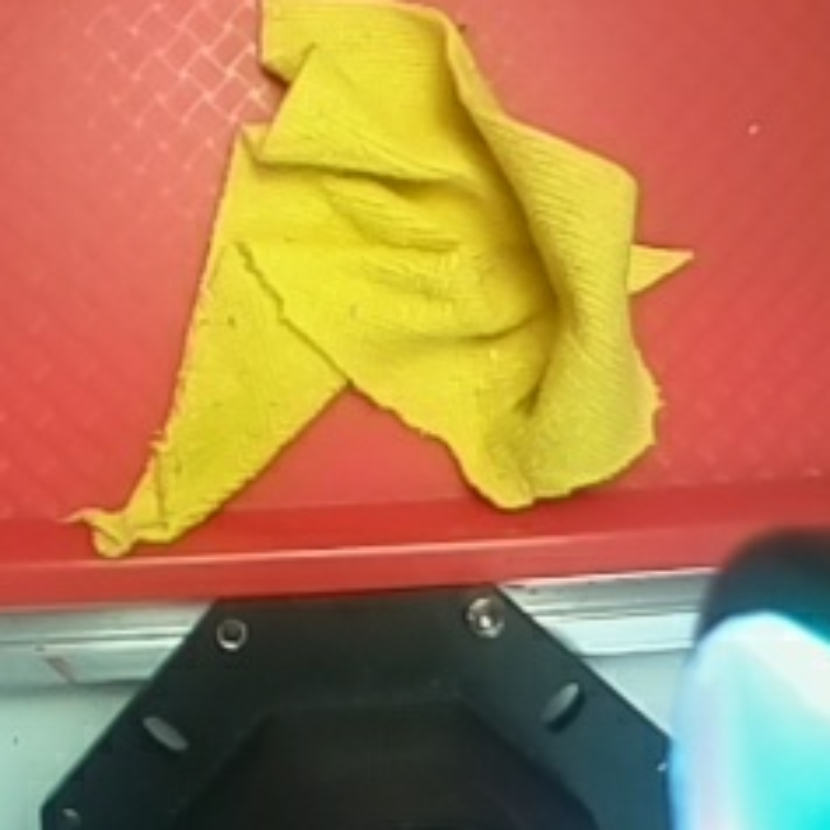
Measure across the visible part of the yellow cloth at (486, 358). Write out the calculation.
Actual size ≈ 11.2 cm
Edges: (209, 261), (655, 418)
Apparent size = √((655 - 209)² + (418 - 261)²) = 473 px
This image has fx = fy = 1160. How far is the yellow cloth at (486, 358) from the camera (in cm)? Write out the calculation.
Depth = focal length × actual size / apparent size = 1160 × 11.2 / 473 = 27.5 cm
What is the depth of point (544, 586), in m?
0.278
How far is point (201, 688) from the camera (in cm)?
26.8
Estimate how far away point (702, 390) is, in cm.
28.8
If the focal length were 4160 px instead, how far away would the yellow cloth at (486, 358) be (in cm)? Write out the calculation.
Depth = focal length × actual size / apparent size = 4160 × 11.2 / 473 = 98.5 cm
